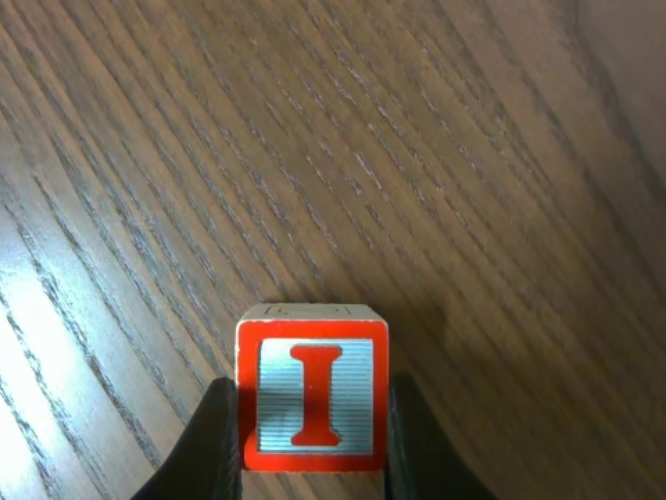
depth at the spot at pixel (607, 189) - 126mm.
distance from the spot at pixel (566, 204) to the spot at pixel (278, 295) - 81mm.
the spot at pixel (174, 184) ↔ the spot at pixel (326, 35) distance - 58mm.
